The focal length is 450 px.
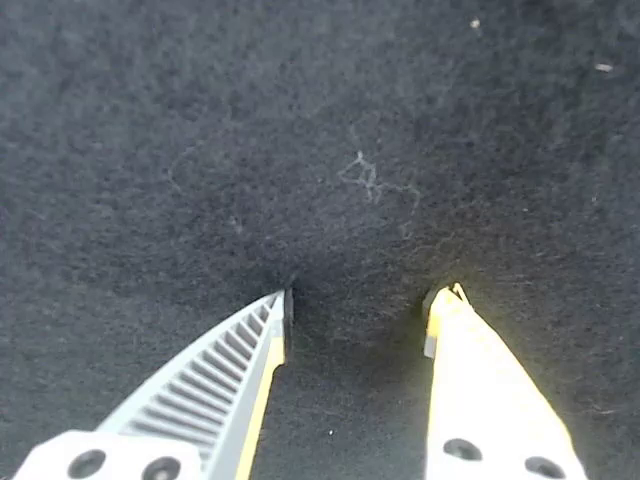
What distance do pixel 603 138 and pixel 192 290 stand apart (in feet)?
0.32

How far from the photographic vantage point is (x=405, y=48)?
82 mm

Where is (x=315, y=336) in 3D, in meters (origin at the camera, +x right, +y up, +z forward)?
(0.002, -0.027, 0.121)

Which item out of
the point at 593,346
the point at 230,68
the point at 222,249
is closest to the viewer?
the point at 230,68

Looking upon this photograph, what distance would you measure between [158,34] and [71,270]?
6.0 centimetres

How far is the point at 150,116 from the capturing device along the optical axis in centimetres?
8.8

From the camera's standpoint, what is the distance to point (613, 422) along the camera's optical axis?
5.90 inches

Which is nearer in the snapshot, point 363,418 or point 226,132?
point 226,132

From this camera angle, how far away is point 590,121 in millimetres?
90

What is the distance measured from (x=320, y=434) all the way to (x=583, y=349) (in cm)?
8.2

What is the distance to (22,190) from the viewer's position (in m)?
0.10

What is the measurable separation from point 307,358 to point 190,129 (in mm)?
70

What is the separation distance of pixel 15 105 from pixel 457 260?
9.9 cm

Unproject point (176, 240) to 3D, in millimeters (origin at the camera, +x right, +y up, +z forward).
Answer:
(-30, -1, 103)

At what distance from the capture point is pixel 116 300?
0.11 meters

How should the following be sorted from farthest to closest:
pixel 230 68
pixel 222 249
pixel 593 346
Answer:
1. pixel 593 346
2. pixel 222 249
3. pixel 230 68

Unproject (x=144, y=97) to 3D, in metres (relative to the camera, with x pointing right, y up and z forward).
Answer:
(-0.031, 0.026, 0.086)

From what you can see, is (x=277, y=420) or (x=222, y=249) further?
(x=277, y=420)

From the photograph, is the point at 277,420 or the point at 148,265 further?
the point at 277,420

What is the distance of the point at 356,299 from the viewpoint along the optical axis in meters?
0.11

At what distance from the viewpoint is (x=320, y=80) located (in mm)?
84

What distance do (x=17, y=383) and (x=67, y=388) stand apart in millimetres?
14

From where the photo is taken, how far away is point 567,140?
0.09 metres
